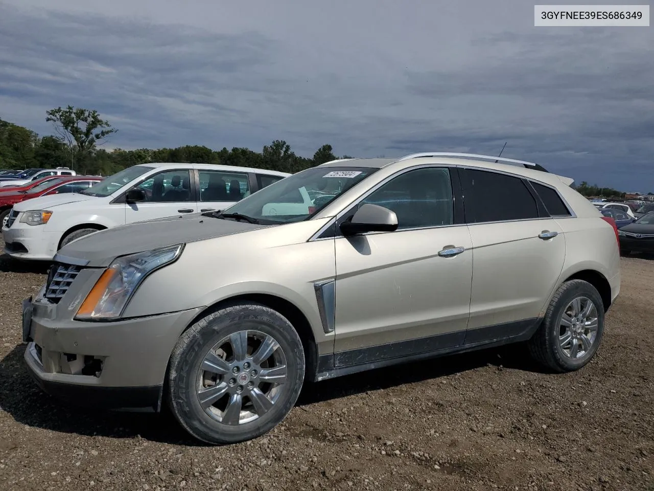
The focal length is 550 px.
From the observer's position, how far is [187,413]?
302 cm

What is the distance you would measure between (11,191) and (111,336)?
1402cm

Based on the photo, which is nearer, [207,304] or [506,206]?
[207,304]

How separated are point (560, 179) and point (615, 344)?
1.93m

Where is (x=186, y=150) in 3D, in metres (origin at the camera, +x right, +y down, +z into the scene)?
(-18.90, -12.84, 74.50)

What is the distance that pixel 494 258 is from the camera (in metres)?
4.11

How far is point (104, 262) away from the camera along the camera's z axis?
3109 mm

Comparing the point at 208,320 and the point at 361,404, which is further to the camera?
the point at 361,404

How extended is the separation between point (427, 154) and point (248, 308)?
2004mm

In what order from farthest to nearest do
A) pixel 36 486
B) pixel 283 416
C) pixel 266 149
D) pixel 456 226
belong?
pixel 266 149, pixel 456 226, pixel 283 416, pixel 36 486

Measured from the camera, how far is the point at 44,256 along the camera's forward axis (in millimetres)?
7785

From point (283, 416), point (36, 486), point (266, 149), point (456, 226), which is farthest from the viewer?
point (266, 149)

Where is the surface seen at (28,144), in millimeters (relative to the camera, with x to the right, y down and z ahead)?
(-34921, -11820, 64750)

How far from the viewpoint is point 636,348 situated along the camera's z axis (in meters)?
5.58

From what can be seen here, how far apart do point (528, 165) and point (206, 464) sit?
362cm

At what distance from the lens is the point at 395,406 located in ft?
12.7

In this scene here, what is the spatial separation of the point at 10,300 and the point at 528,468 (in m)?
5.84

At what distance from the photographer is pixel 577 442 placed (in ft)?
11.3

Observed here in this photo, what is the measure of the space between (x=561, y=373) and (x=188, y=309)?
332cm

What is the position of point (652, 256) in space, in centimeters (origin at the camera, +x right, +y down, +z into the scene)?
(920, 31, 1564)

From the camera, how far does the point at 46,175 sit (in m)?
31.1

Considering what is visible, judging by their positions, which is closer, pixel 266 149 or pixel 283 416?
pixel 283 416

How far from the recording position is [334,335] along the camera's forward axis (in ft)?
11.4
